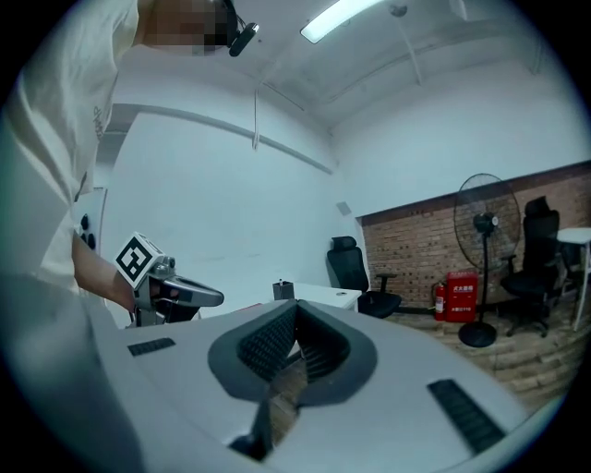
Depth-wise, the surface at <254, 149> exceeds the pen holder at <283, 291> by 1.4 feet.
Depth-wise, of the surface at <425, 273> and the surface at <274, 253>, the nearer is the surface at <274, 253>.
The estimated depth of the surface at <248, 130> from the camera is 3.4 feet.
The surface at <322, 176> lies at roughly 5.9 feet from the camera.
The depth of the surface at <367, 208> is 5.8 feet.
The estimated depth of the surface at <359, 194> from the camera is 6.0 feet.
